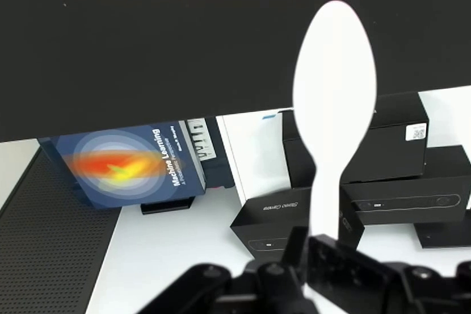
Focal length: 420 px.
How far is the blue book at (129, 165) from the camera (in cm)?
85.9
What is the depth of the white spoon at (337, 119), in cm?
19.0
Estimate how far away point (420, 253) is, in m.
0.714
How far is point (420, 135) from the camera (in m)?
0.589
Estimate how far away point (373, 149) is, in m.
0.615
